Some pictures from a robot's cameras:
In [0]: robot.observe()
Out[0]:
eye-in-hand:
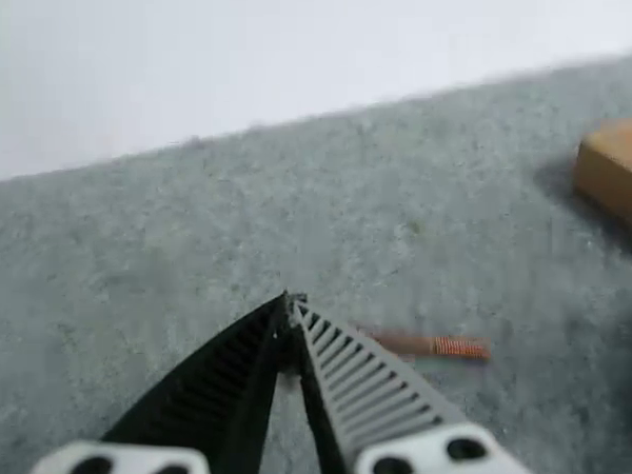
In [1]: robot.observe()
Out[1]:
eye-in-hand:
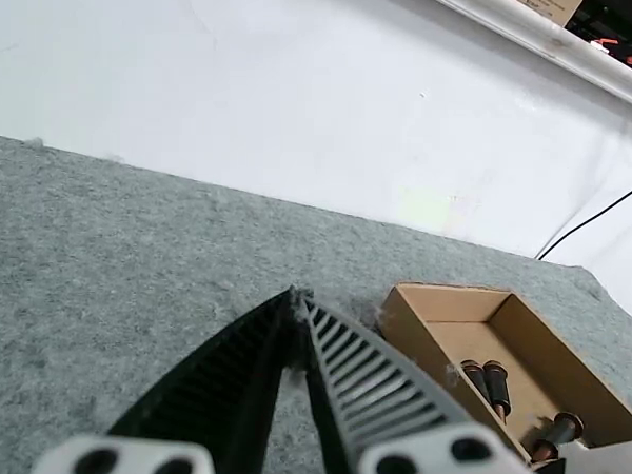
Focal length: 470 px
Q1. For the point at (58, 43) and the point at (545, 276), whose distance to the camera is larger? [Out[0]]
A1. the point at (58, 43)

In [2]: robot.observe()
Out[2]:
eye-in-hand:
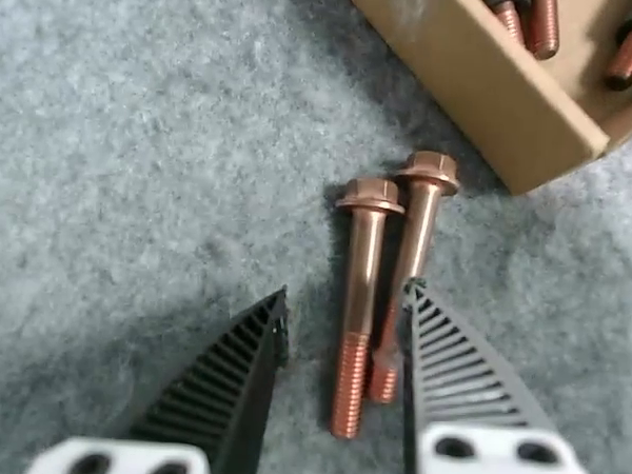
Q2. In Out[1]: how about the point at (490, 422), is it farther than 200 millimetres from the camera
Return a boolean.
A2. true

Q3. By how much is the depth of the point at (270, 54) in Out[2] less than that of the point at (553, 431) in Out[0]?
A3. 55 millimetres

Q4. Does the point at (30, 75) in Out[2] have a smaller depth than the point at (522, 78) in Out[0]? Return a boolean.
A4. true

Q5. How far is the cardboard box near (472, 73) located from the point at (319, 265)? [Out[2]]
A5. 71 millimetres

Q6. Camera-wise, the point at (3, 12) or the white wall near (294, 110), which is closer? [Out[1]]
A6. the point at (3, 12)

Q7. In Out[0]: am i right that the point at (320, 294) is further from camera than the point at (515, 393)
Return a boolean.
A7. true

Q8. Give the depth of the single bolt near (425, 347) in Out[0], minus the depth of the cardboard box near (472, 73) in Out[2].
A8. 120 millimetres

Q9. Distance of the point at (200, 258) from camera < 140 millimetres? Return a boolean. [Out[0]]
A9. false

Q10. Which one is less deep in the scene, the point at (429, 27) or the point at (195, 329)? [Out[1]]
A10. the point at (195, 329)

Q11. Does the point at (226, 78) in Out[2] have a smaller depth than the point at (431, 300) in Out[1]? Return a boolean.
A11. true

